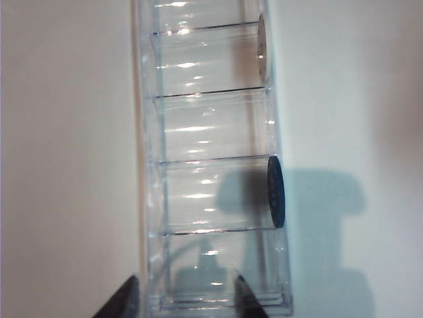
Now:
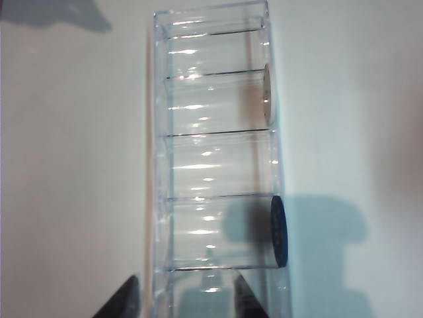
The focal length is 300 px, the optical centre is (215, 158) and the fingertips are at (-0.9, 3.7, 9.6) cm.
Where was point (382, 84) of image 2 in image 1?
[383, 36]
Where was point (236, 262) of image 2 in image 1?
[232, 225]
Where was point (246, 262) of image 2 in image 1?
[243, 225]
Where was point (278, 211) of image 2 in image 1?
[274, 171]
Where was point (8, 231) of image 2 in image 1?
out of view
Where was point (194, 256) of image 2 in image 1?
[189, 220]
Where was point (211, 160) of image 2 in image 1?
[205, 122]
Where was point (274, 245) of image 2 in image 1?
[271, 207]
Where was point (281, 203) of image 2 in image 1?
[278, 163]
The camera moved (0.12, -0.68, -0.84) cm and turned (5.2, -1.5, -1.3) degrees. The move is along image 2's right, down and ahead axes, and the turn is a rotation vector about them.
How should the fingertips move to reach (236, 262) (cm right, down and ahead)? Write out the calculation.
Same point in image 1: (232, 225)
Lens distortion: small
Without the rotation = (232, 225) rotated by (-5.2, 1.5, 1.3) degrees = (239, 255)
Shift in y = 255 - 262 = -7 px, too small to triangulate
Depth by eye ≈ 18.6 cm
Right of the camera = (x - centre x) · depth / focal length = (236 - 215) · 18.6 / 300 = 1.3 cm
Down from the camera = (y - centre y) · depth / focal length = (262 - 158) · 18.6 / 300 = 6.4 cm
From the fingertips = (right, down, depth) - fingertips = (1.3, 6.4, 18.6) - (-0.9, 3.7, 9.6) = (2.2, 2.7, 9.0) cm
Would closing now pinch that exact spot? no
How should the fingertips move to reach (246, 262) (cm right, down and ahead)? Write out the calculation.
Same point in image 1: (243, 225)
Lens distortion: small
Without the rotation = (243, 225) rotated by (-5.2, 1.5, 1.3) degrees = (250, 255)
Shift in y = 255 - 262 = -7 px, too small to triangulate
Depth by eye ≈ 18.5 cm
Right of the camera = (x - centre x) · depth / focal length = (246 - 215) · 18.5 / 300 = 1.9 cm
Down from the camera = (y - centre y) · depth / focal length = (262 - 158) · 18.5 / 300 = 6.4 cm
From the fingertips = (right, down, depth) - fingertips = (1.9, 6.4, 18.5) - (-0.9, 3.7, 9.6) = (2.8, 2.7, 8.9) cm
Would closing now pinch that exact spot? no
